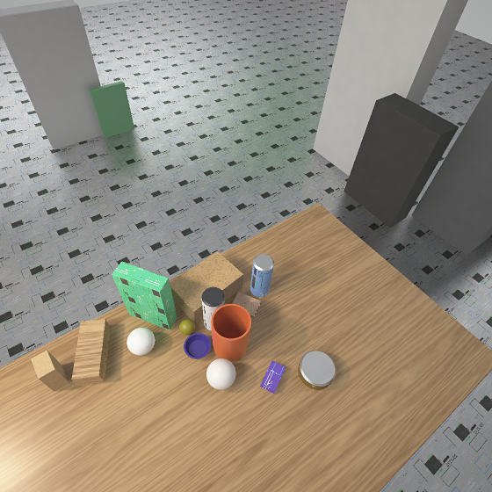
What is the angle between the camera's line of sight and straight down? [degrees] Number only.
39
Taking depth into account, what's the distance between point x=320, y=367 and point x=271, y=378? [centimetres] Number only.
11.5
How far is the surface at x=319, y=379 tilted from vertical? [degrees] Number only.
89
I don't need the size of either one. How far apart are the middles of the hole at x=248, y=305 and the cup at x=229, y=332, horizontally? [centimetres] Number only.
11.6
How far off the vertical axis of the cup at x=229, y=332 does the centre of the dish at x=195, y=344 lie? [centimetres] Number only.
8.1
